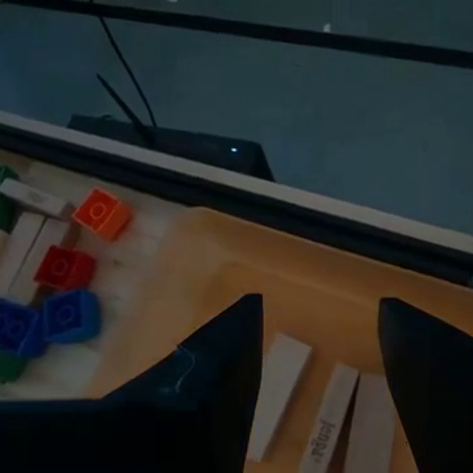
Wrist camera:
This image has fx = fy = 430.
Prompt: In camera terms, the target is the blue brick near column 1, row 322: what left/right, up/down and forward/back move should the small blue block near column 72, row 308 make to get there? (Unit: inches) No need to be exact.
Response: left: 2, down: 0, forward: 0

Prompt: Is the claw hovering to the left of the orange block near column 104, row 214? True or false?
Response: False.

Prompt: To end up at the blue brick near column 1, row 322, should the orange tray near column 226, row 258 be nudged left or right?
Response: left

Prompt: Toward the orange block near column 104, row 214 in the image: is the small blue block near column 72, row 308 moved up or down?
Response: up

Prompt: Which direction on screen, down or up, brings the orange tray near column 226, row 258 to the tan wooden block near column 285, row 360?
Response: down

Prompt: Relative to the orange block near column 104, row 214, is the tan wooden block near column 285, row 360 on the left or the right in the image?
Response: right

